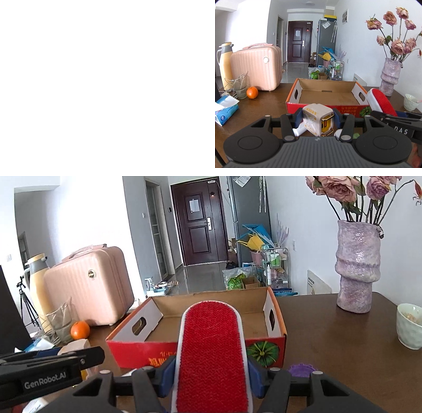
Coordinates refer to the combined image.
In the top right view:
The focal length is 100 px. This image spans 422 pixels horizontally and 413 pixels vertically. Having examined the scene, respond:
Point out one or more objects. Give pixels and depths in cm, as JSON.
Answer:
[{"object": "worktop", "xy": [267, 103], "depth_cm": 39.0}, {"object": "open red cardboard box", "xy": [326, 94], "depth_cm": 50.4}, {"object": "white cube", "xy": [317, 121], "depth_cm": 11.9}]

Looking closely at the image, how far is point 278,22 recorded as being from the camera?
115.72 inches

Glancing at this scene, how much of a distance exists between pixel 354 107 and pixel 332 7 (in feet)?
12.61

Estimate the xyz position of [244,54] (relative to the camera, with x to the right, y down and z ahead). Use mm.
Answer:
(-368, -157, 366)

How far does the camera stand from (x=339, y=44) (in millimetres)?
2443

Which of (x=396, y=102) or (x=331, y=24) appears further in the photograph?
(x=331, y=24)

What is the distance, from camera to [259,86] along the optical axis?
45.5 centimetres

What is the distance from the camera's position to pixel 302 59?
4.59 meters

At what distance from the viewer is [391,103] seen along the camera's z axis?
0.45m

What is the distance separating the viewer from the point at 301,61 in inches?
182.35

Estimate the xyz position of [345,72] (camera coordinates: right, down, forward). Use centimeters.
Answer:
(57.3, -28.2, 195.2)

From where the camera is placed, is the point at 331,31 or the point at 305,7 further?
the point at 305,7

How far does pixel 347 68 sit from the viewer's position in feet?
6.04

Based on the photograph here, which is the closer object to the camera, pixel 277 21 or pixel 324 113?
pixel 324 113

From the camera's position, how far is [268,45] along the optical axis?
16.91 inches

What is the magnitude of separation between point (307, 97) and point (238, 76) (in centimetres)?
41.9

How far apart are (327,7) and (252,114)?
392.9 cm

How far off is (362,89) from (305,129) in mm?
326
